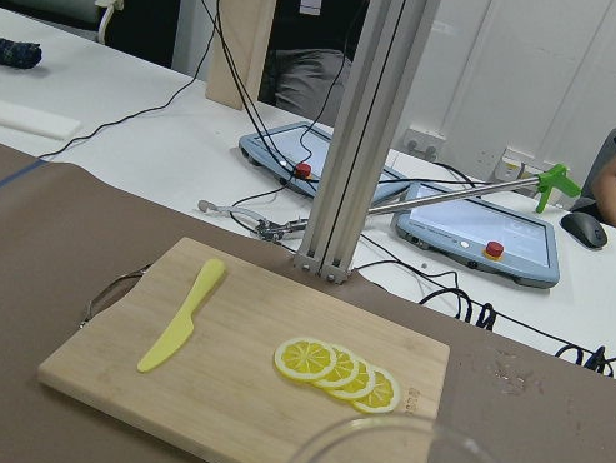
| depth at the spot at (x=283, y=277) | 66.0 centimetres |
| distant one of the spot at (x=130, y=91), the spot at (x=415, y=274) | the spot at (x=130, y=91) |
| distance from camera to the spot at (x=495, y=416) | 58.2 centimetres |
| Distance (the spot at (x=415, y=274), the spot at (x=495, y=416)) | 37.1 centimetres |
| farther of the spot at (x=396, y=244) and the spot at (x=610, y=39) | the spot at (x=610, y=39) |
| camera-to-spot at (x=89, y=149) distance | 103.4 centimetres |
